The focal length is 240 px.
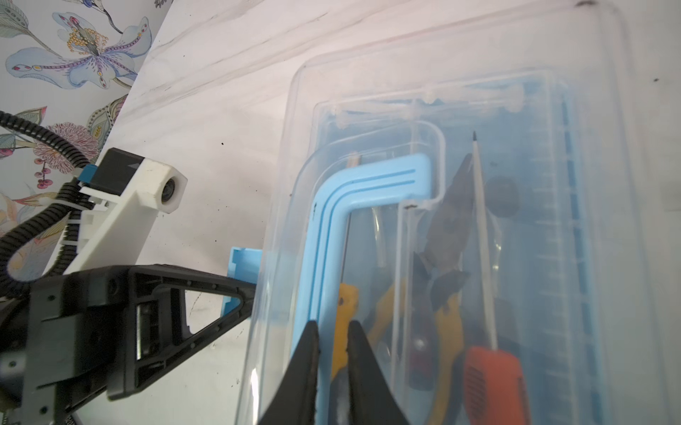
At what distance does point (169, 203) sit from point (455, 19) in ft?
1.02

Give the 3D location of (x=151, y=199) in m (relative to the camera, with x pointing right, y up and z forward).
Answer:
(-0.127, 0.000, 0.169)

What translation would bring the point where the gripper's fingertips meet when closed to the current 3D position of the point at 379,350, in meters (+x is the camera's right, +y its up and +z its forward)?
(0.038, -0.059, 0.092)

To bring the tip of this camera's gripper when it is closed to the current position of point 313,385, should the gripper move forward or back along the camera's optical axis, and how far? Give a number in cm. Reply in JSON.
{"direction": "back", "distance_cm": 2.7}

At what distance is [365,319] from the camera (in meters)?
0.20

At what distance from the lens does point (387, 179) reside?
0.10 metres

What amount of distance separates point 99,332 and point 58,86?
0.55m

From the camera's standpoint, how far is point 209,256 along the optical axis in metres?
0.29

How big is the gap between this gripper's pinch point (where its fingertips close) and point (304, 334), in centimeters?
1.5

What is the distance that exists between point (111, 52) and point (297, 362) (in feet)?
2.22

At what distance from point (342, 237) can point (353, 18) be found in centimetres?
29.5

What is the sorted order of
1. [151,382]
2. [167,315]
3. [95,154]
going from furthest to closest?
[95,154]
[167,315]
[151,382]

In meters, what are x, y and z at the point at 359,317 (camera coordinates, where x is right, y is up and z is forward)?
(0.024, -0.090, 0.197)

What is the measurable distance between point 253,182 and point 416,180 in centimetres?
23.6

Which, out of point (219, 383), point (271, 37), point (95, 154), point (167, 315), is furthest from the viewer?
point (95, 154)

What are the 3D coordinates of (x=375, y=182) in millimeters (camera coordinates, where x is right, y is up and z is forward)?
(19, 8, 103)

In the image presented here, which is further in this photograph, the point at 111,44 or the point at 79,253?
the point at 111,44

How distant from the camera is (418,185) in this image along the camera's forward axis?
0.314 ft

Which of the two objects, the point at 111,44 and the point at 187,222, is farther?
the point at 111,44

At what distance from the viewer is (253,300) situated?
0.557ft

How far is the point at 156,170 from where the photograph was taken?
0.566 ft

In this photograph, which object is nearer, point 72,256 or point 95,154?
point 72,256

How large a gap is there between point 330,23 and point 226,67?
0.570 ft

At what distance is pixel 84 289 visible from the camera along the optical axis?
0.13 m

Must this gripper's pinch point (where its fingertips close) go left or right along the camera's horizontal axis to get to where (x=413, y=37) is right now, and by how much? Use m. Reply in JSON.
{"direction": "right", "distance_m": 0.089}

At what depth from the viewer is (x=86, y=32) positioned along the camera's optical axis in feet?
1.45

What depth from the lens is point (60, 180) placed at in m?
0.47
